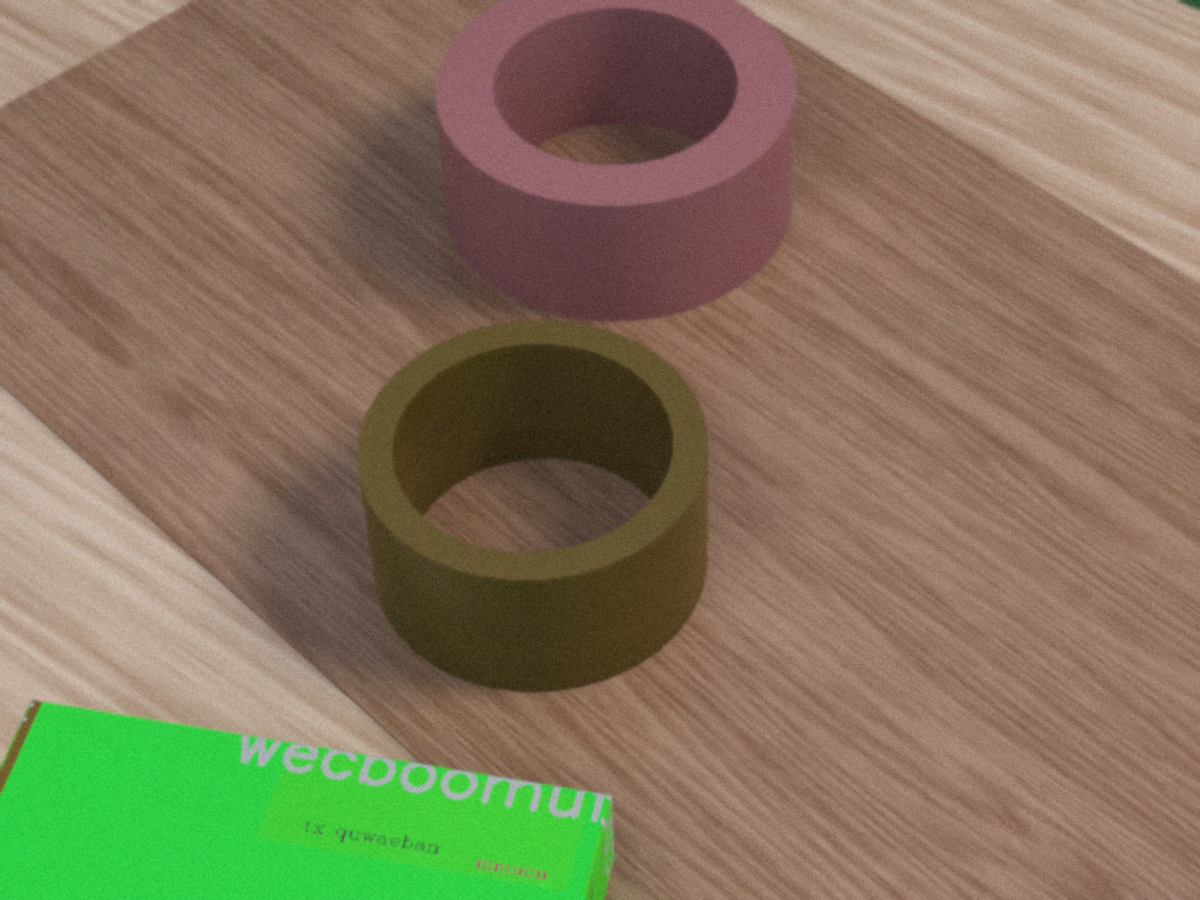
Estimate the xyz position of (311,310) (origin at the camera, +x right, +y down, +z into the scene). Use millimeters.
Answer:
(-90, -43, 778)

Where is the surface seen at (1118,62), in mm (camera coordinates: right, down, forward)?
(177, -132, 851)

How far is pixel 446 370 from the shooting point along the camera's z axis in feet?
2.27

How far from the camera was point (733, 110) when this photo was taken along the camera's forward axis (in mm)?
763

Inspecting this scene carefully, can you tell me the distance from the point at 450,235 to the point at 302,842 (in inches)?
9.92

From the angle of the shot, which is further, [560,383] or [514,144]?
[514,144]

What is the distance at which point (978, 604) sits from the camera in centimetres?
69.3

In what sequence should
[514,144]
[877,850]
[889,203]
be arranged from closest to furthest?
[877,850]
[514,144]
[889,203]

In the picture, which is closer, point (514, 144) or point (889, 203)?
point (514, 144)

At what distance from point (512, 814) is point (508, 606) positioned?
0.06 metres

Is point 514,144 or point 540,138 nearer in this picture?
point 514,144

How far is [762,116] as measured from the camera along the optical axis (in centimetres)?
76.1

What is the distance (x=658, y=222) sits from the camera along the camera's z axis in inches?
29.23

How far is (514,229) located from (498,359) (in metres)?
0.07

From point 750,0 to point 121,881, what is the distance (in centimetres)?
41.6

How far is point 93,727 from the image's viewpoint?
63.6 cm

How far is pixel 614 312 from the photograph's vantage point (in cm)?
76.9

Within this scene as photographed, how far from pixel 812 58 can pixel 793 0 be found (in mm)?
35

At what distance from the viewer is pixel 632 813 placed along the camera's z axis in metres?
0.65

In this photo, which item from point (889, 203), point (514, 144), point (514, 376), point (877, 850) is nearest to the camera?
point (877, 850)

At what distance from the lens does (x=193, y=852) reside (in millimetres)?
610

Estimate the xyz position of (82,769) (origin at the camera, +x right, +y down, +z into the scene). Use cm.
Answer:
(-13.0, 8.0, 62.7)

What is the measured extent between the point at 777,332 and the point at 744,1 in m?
0.17
